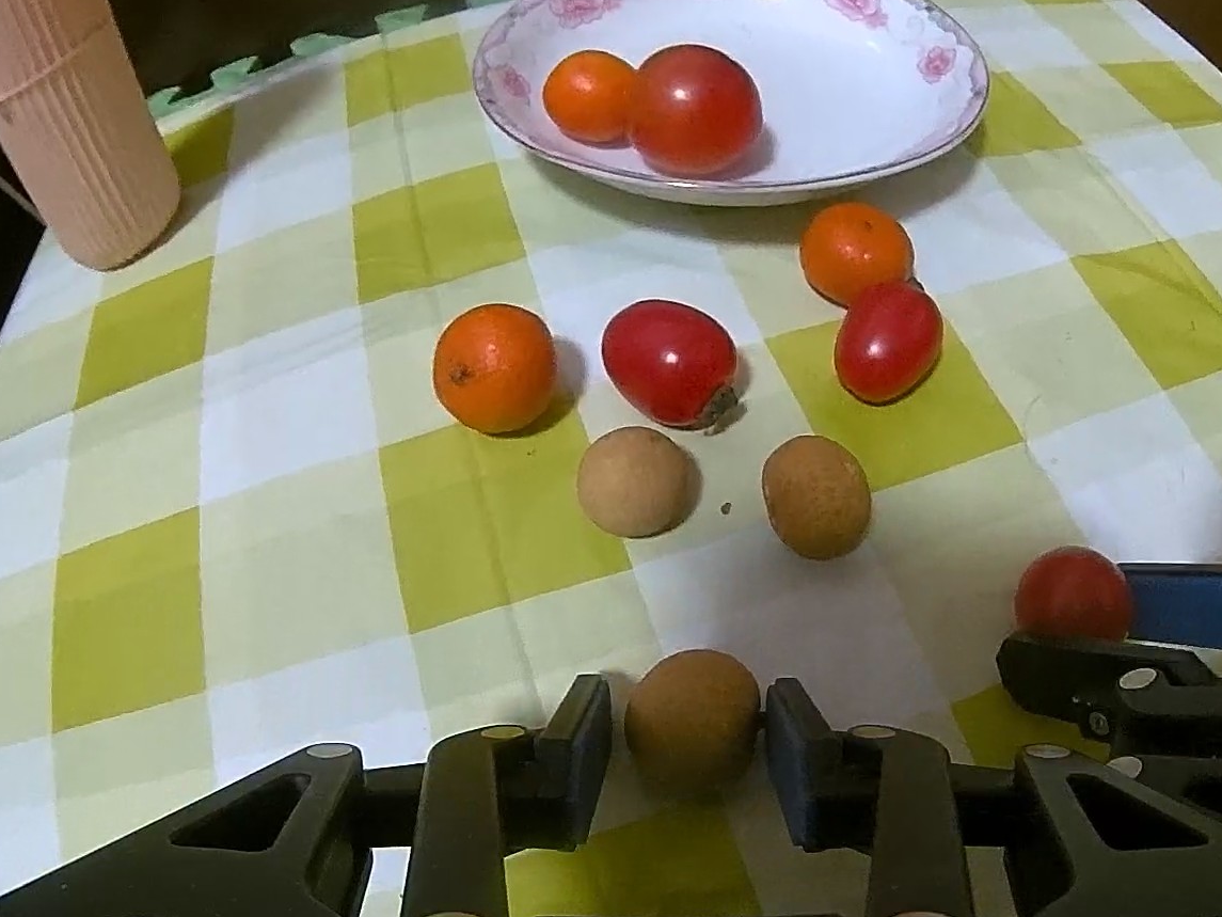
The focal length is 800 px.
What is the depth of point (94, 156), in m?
0.203
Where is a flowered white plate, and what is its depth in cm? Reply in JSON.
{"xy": [949, 113], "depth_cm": 24.1}
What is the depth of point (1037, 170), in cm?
26.4
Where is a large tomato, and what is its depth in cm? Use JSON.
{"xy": [694, 110], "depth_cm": 22.0}
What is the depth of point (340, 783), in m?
0.087
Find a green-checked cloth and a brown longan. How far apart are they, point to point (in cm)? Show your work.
Green-checked cloth: at (1173, 348), depth ~ 22.3 cm
Brown longan: at (691, 718), depth ~ 14.4 cm
Difference in the image plane ~ 18.2 cm
Depth difference = 22.3 - 14.4 = 7.9 cm
Straight-line distance = sqrt(difference in the image plane**2 + depth difference**2) = sqrt(18.2**2 + 7.9**2) = 19.8 cm
